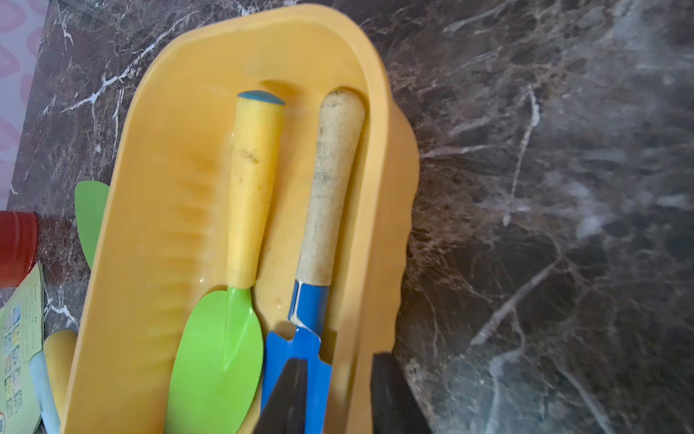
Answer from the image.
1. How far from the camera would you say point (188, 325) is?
21.7 cm
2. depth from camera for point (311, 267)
15.8 cm
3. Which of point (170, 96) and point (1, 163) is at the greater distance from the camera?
point (1, 163)
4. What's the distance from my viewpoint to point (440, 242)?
15.3 cm
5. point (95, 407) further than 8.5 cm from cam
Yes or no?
yes
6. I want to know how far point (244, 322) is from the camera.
19.6 cm
